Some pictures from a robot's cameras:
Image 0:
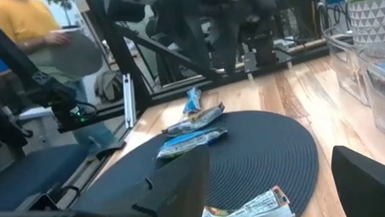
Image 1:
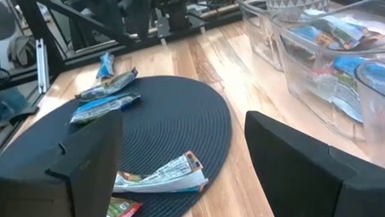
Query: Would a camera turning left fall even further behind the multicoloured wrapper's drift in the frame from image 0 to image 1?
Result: No
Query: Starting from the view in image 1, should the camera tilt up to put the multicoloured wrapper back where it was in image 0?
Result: Yes
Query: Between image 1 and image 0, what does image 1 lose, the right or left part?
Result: Left
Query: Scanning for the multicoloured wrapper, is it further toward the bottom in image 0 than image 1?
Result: Yes
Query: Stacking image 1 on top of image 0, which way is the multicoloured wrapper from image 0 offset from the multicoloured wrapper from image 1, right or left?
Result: Right
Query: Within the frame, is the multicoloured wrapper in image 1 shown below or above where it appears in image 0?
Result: Above
